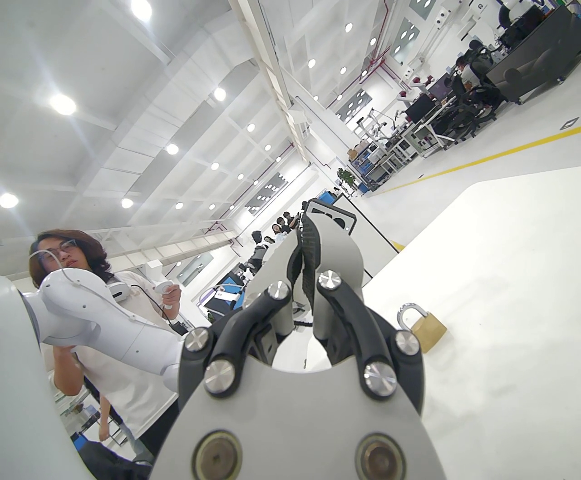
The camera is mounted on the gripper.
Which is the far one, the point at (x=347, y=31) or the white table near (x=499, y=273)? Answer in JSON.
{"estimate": "point at (x=347, y=31)"}
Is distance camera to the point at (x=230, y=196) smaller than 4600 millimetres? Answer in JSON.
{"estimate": false}
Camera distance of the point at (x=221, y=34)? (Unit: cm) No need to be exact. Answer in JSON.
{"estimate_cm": 268}
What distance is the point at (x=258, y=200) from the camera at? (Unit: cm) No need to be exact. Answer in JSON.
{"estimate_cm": 656}
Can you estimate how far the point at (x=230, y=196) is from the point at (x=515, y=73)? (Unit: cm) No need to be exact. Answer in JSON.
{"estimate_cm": 623}
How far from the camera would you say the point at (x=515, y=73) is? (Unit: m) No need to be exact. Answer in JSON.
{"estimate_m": 2.57}
